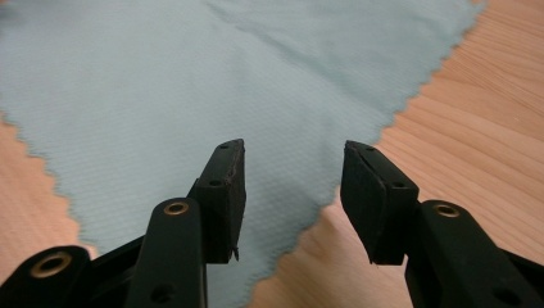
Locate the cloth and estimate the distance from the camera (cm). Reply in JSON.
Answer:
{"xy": [194, 84], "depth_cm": 15.7}

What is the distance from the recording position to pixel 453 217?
6.4 cm

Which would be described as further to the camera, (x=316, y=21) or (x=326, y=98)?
(x=316, y=21)

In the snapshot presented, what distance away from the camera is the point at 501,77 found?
0.162 meters

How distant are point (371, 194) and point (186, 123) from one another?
101mm

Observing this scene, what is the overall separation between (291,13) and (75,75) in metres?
0.140

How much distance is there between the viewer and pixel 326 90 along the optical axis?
15.5cm

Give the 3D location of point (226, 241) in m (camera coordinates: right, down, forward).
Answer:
(-0.012, 0.023, 0.073)

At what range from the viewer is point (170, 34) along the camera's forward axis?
17.8 centimetres

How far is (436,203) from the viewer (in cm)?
6.9

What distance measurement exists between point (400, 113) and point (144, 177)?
133 millimetres

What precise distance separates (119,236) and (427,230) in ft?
0.371

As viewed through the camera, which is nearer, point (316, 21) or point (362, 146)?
point (362, 146)

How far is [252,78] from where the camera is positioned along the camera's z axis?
0.158m

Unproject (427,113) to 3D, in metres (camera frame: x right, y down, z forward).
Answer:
(0.084, -0.021, 0.148)

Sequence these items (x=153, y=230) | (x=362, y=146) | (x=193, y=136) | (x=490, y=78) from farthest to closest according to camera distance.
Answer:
1. (x=490, y=78)
2. (x=193, y=136)
3. (x=362, y=146)
4. (x=153, y=230)

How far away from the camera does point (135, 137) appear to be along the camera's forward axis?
140mm

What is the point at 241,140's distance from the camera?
0.099 metres
